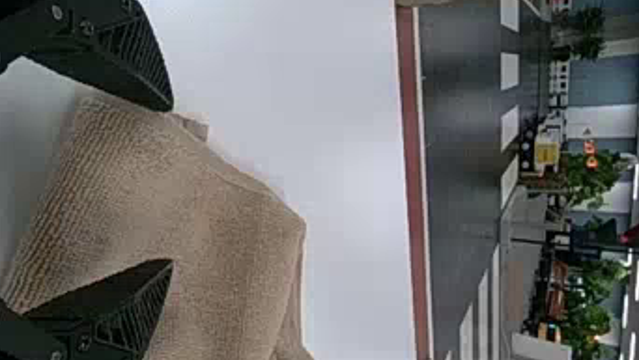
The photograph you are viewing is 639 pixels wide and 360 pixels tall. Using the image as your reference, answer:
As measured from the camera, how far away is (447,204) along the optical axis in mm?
3738

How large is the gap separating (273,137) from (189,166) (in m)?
0.088

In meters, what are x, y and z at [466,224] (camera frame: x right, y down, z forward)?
(1.601, 0.490, 4.400)

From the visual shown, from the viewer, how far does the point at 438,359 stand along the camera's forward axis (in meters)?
3.673

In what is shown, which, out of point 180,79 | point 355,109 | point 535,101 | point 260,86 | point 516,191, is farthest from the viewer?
point 535,101

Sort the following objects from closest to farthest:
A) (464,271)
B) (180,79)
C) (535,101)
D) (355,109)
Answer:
(180,79) → (355,109) → (464,271) → (535,101)

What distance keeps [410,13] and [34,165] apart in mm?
2894

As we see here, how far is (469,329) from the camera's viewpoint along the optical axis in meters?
4.703

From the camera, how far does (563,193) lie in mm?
7691

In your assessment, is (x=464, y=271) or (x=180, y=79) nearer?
(x=180, y=79)

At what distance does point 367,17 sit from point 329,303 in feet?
1.017

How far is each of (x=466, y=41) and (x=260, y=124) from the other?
4.312 meters

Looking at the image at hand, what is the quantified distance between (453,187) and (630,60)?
1190.8cm

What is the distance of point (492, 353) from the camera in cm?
598.1

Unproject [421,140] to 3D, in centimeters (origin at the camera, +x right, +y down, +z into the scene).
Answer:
(76.1, -29.3, 302.6)

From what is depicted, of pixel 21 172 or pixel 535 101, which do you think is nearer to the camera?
pixel 21 172

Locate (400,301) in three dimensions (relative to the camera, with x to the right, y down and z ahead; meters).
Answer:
(0.111, 0.165, 0.548)

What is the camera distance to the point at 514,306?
306.07 inches

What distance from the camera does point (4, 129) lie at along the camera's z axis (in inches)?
7.49

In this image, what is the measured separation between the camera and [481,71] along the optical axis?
4.800 metres

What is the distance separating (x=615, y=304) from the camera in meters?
11.348

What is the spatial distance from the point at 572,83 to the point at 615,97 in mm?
1287
